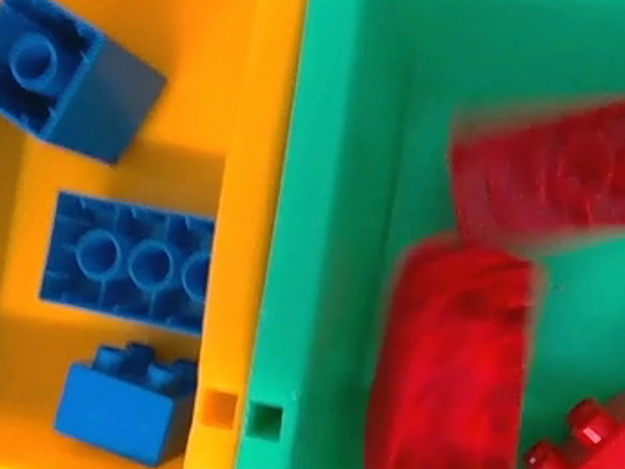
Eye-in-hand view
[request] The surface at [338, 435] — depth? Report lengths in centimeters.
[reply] 17.1
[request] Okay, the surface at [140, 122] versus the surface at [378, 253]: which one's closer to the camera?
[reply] surface at [378, 253]
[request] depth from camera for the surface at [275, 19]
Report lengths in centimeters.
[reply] 13.6
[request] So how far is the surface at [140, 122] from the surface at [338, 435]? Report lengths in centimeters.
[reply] 11.0
